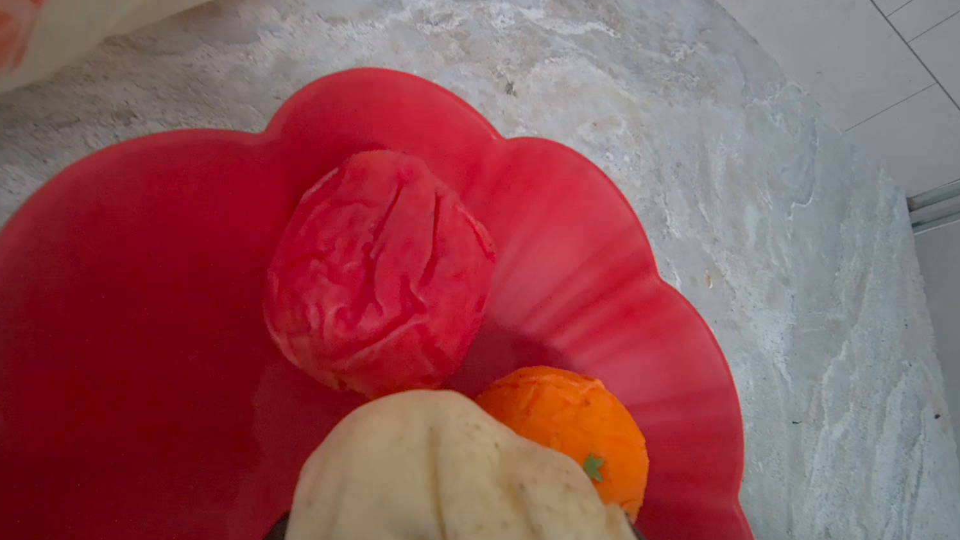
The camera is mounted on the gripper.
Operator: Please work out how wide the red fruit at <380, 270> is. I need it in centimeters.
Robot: I'd say 6.3 cm.
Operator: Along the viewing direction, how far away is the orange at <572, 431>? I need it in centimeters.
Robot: I'd say 12.4 cm.
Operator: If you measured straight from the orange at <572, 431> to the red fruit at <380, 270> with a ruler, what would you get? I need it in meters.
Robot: They're about 0.069 m apart.
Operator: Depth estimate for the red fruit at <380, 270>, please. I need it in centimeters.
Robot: About 11.8 cm from the camera.
